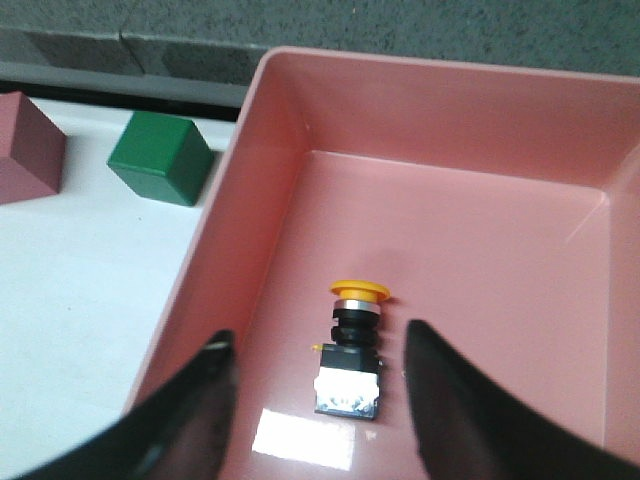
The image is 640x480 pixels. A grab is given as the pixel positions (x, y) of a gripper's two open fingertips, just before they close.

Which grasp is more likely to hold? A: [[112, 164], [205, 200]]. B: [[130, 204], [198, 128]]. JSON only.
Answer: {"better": "A", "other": "blocked"}

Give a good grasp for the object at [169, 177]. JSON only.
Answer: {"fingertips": [[111, 176], [218, 166]]}

